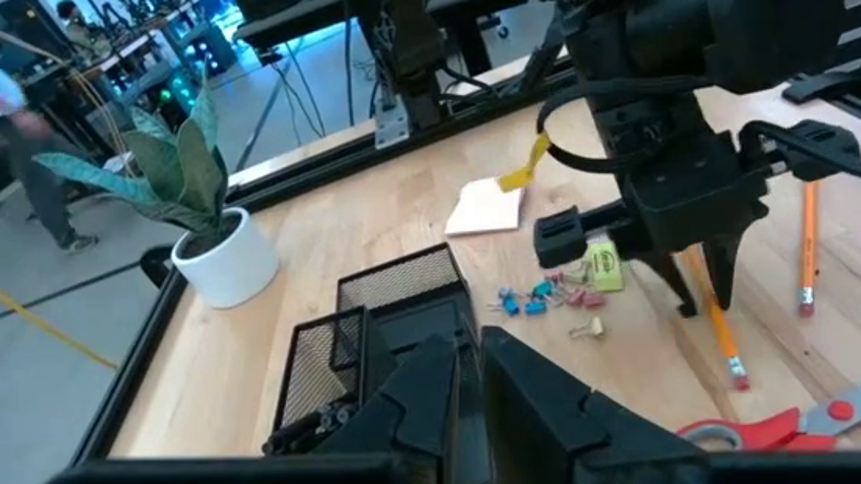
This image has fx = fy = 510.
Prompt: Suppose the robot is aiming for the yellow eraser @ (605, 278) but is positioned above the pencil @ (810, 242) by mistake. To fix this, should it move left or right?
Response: Left

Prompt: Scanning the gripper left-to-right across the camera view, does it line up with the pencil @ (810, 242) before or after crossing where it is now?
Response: After

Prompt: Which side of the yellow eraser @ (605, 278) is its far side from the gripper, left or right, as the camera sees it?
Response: Right

